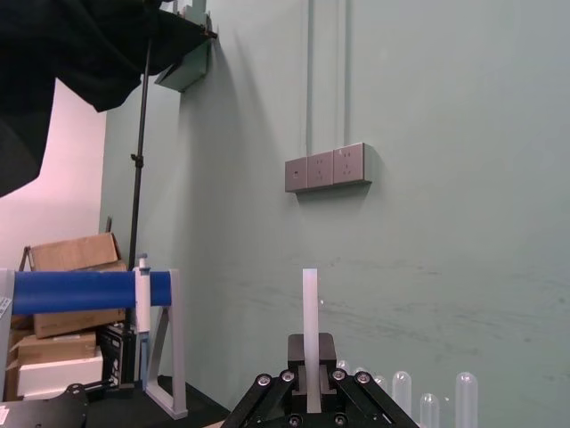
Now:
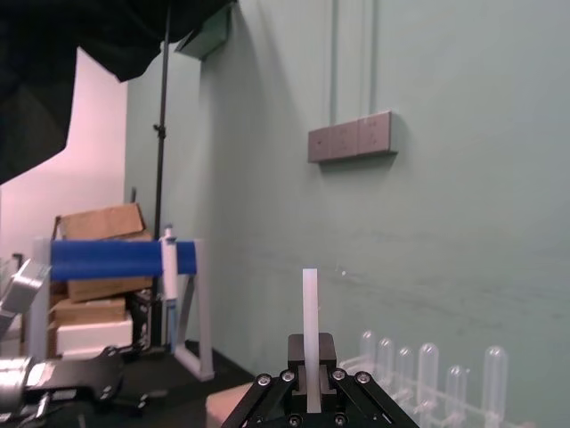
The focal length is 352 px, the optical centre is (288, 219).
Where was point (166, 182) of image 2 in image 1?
[143, 211]
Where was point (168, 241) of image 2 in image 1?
[142, 271]
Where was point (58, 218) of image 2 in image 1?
[27, 248]
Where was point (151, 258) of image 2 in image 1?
[124, 288]
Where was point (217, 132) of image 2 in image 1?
[196, 162]
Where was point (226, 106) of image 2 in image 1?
[205, 137]
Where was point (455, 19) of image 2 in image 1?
[421, 59]
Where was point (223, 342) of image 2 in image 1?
[199, 378]
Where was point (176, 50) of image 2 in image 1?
[156, 82]
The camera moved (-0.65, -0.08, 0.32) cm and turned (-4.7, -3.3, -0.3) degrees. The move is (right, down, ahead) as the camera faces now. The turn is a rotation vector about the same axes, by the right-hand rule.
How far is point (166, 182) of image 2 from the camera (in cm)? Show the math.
Match in image 1: (143, 211)
Lens distortion: small
With the camera's turn undone = (143, 211) rotated by (4.7, 3.3, 0.3) degrees = (166, 182)
Disparity in x = 166 - 166 = 0 px, too small to triangulate
Depth by eye ≈ 188.4 cm
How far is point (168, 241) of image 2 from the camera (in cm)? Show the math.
Match in image 1: (142, 271)
Lens distortion: small
With the camera's turn undone = (142, 271) rotated by (4.7, 3.3, 0.3) degrees = (166, 240)
Disparity in x = 166 - 168 = -2 px, too small to triangulate
Depth by eye ≈ 67.2 cm
